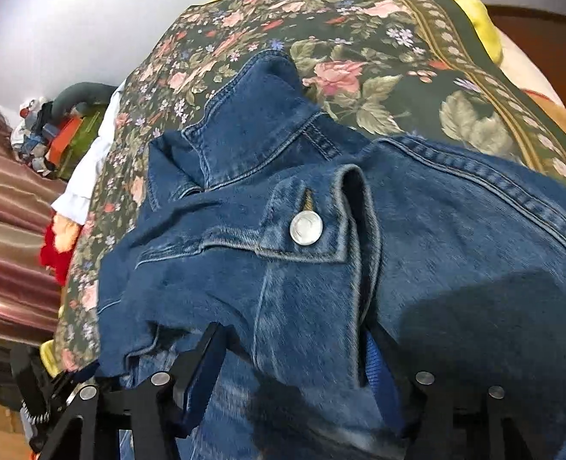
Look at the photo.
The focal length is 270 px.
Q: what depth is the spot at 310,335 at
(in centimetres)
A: 10.0 cm
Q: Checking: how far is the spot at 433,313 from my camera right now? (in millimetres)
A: 84 mm
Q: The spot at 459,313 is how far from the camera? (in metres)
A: 0.077 m
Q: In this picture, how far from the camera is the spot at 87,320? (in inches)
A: 13.1 in
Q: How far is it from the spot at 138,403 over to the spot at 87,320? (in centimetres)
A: 40.8 cm
